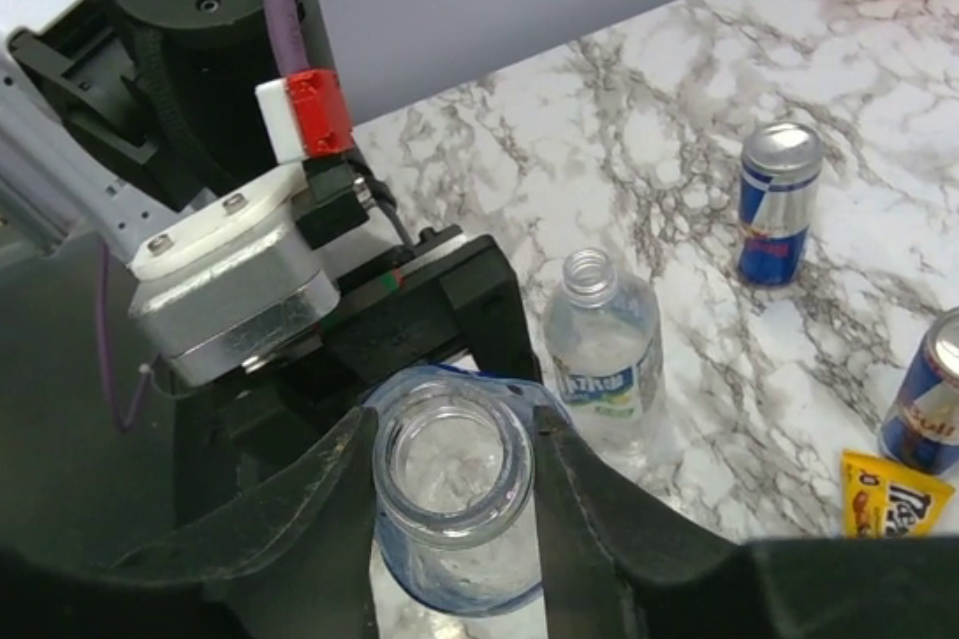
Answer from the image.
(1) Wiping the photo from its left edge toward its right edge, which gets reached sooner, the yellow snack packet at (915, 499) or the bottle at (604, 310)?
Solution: The bottle.
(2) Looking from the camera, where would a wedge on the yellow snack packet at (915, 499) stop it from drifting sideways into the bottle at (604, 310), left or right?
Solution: Left.
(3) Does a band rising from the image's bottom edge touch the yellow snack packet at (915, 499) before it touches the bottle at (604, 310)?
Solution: Yes.
